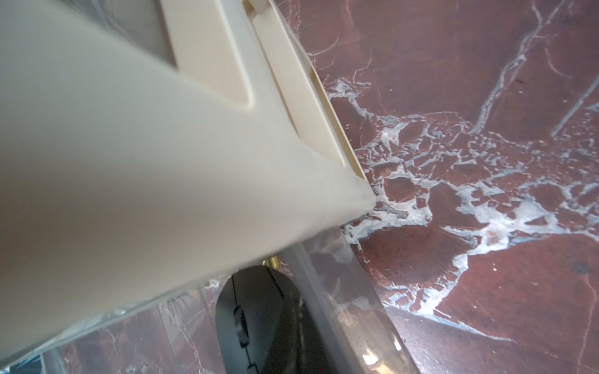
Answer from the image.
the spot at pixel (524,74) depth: 5.9 inches
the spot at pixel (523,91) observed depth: 5.9 inches
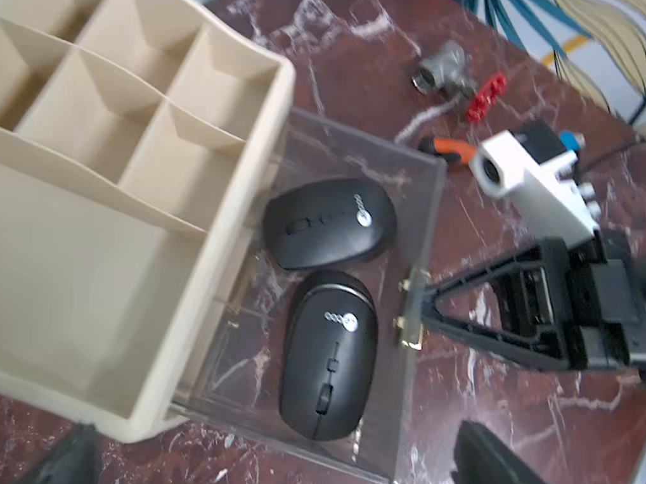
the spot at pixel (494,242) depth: 20.9 inches
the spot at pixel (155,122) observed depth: 8.3 inches
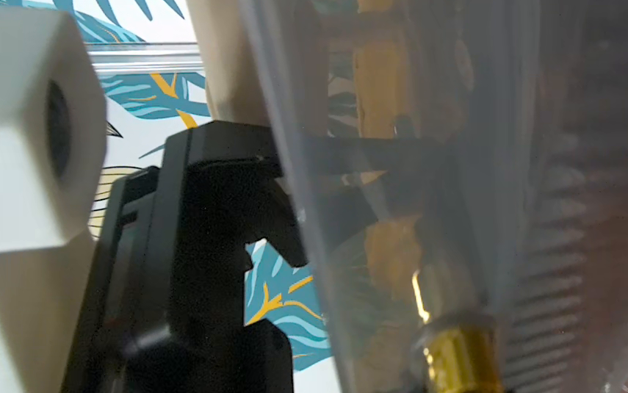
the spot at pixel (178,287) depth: 5.9 inches
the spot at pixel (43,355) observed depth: 5.2 inches
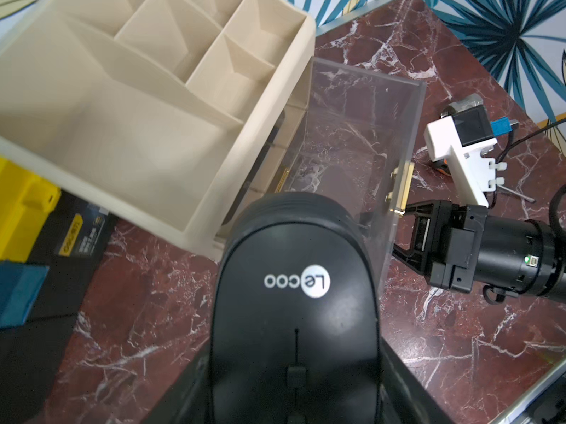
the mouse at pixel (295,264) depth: 3.0 inches
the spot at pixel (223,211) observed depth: 6.9 inches
